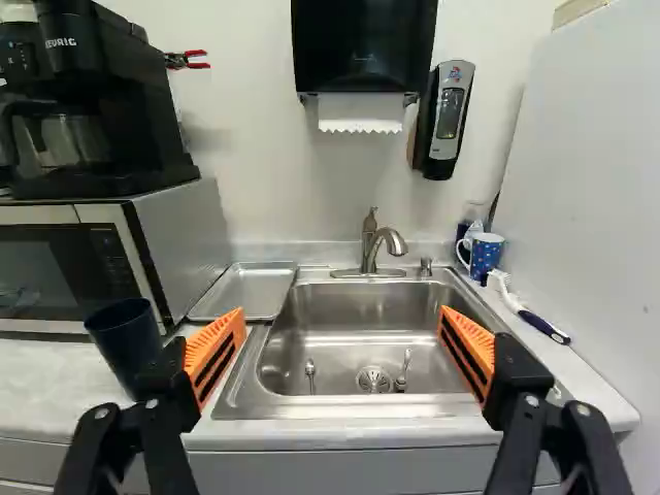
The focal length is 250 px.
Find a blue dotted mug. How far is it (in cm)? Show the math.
Location: (487, 244)
Endpoints: (471, 240), (496, 267)
Apparent span = √((496 − 471)² + (267 − 240)²) = 37 px
Physical span ≈ 11.0 cm
Distance = focal length × physical span / apparent span = 250 × 11.0 / 37 = 74.3 cm
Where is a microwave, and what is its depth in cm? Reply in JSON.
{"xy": [74, 257], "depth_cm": 46.3}
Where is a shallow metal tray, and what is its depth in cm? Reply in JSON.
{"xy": [253, 286], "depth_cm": 78.3}
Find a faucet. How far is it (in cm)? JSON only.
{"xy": [374, 236], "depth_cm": 73.0}
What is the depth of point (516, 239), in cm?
71.5
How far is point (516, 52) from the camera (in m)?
0.660
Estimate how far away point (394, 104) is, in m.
0.577
